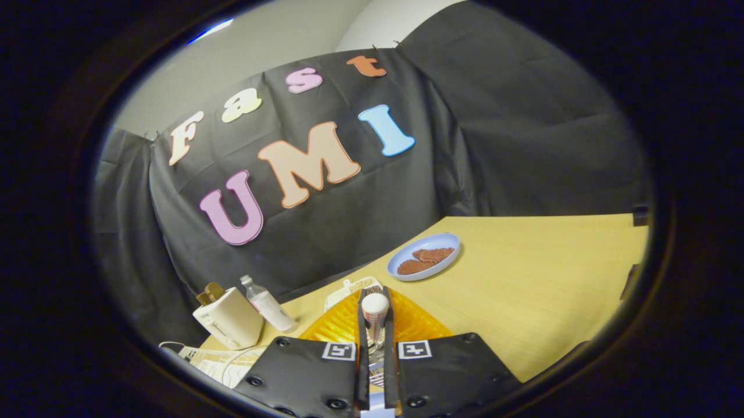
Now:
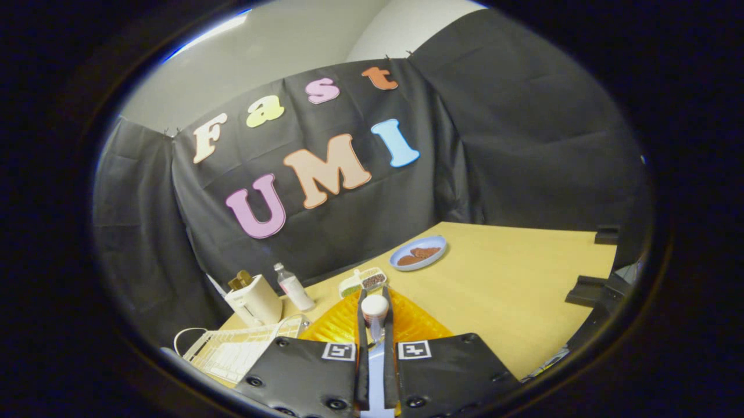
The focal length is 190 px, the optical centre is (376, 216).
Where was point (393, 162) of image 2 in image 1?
[385, 151]
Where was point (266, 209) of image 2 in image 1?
[242, 211]
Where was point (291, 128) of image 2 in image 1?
[268, 119]
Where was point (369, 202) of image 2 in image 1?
[360, 198]
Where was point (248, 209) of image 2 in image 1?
[223, 212]
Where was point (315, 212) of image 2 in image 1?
[298, 212]
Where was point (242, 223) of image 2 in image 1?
[217, 229]
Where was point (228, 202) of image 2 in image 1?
[202, 205]
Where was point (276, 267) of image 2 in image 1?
[243, 280]
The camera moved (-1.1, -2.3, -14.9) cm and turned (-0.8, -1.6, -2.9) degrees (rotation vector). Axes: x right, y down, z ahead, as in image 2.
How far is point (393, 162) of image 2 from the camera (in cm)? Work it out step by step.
In image 1: (385, 151)
Lens distortion: too large to triangulate
Estimated depth: about 96.1 cm
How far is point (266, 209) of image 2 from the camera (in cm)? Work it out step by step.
In image 1: (242, 211)
Lens distortion: too large to triangulate
Estimated depth: about 84.5 cm
